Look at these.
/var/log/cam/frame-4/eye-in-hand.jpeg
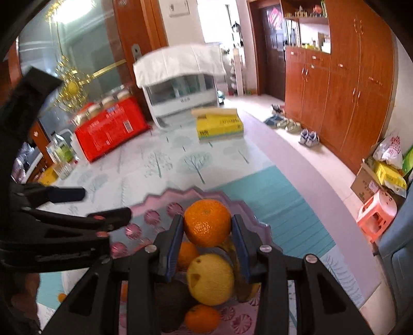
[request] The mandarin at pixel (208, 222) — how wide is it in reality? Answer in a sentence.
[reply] I'd put it at 34 mm.
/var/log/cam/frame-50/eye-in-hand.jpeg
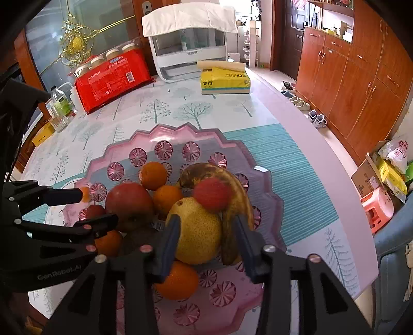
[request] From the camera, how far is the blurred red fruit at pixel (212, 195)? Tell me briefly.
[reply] Maybe 144 mm.
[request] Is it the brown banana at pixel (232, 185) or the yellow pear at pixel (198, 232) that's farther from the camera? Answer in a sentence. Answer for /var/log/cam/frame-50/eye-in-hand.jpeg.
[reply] The brown banana is farther.
